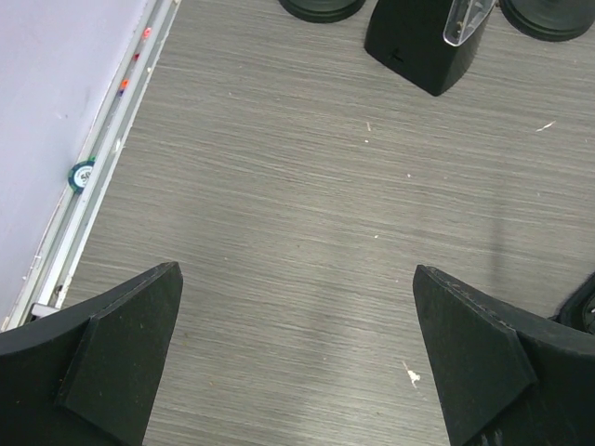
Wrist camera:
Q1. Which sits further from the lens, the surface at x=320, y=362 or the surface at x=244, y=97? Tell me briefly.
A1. Looks like the surface at x=244, y=97.

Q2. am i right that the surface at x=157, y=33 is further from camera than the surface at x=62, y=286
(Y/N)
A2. Y

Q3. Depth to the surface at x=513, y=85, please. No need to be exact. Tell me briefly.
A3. It's 43 centimeters away.

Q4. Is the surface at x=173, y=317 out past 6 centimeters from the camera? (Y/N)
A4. Y

